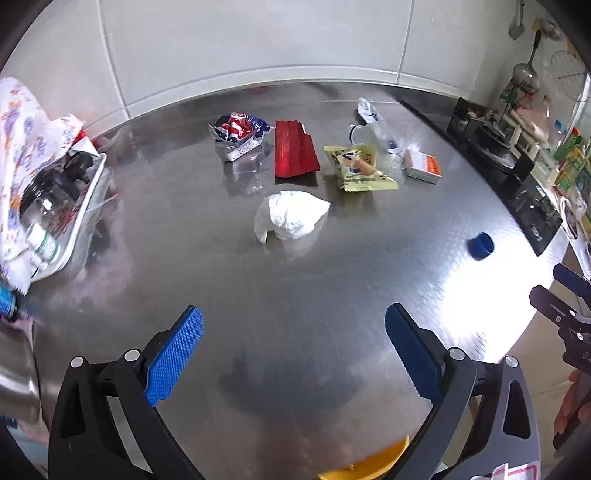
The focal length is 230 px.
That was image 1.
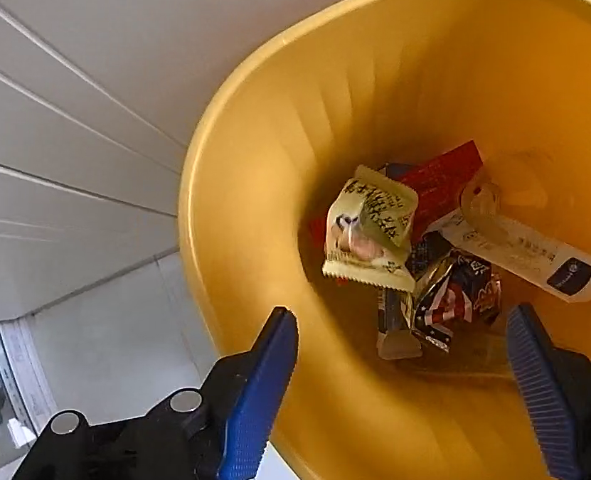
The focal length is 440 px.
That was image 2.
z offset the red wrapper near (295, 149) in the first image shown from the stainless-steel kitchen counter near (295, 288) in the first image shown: 8.8 cm
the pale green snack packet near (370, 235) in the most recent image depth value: 29.1 cm
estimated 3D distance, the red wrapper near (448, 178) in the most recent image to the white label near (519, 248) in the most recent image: 8.2 cm
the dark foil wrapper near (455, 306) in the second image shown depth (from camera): 29.0 cm
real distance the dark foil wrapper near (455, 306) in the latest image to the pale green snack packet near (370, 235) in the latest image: 7.9 cm
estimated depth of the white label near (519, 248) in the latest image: 27.4 cm
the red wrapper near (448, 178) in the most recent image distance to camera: 32.3 cm
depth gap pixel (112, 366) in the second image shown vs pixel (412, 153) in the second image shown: 35.6 cm
